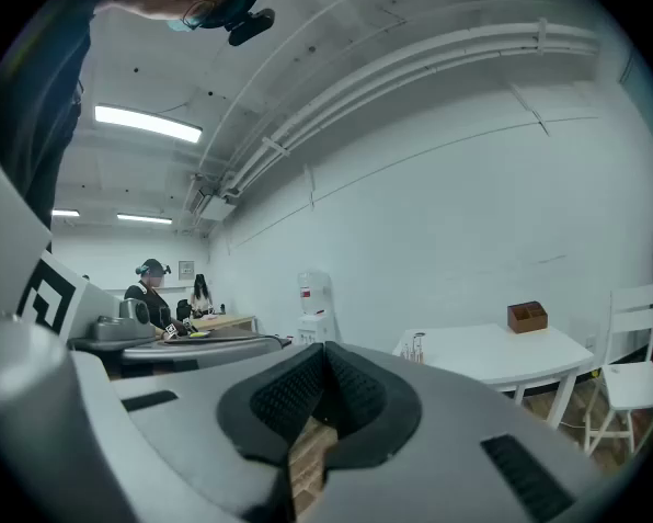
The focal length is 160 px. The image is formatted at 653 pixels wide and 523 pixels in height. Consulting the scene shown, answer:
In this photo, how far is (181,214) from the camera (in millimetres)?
2953

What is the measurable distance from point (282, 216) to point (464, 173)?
215.0 cm

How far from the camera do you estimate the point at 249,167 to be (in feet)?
6.18

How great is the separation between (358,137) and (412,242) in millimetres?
1290

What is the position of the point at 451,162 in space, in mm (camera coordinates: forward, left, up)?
(1031, -1013, 791)

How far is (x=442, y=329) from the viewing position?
919mm

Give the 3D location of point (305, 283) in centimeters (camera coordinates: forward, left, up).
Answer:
(163.9, 21.3, -22.0)

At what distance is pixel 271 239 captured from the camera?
95.91 inches

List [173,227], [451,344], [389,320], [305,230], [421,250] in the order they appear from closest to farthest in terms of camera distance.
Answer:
[451,344] < [421,250] < [389,320] < [305,230] < [173,227]

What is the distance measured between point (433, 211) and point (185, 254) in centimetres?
585.0

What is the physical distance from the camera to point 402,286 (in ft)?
4.26

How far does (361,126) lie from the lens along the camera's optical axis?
1.54m

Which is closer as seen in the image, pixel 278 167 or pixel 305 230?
pixel 305 230

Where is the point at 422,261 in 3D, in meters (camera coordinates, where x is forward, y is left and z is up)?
(1.209, -0.757, -0.001)

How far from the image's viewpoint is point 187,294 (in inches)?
157.89

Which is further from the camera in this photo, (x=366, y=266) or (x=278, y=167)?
(x=278, y=167)

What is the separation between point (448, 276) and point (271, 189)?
8.695 ft

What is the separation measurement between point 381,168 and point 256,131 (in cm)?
171.6

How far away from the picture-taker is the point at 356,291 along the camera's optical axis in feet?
5.12

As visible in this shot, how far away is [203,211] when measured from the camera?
9.369 feet

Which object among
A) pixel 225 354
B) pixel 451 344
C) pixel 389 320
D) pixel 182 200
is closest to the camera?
pixel 225 354

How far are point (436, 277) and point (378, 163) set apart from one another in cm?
115.9

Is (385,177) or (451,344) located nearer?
(451,344)
